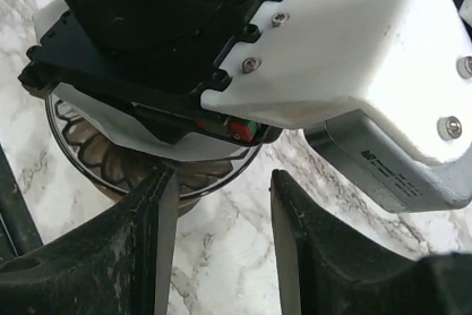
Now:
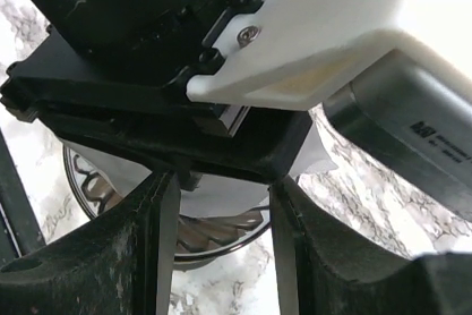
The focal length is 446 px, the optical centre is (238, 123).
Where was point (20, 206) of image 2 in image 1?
out of view
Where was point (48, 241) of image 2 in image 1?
[24, 193]
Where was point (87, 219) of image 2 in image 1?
[63, 172]
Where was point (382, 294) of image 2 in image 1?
on the gripper
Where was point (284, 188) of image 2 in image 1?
on the gripper
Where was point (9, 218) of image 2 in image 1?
out of view
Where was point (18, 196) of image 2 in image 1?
out of view
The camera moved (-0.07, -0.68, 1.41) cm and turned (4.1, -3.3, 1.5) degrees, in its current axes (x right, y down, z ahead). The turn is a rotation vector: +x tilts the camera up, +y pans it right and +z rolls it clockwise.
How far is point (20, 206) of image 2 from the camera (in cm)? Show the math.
Same point in image 1: out of view, so can't triangulate
Depth by eye ≈ 37.4 cm
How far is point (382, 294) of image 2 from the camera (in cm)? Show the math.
Same point in image 1: it moves with the camera, so can't triangulate
Depth by eye ≈ 4.1 cm
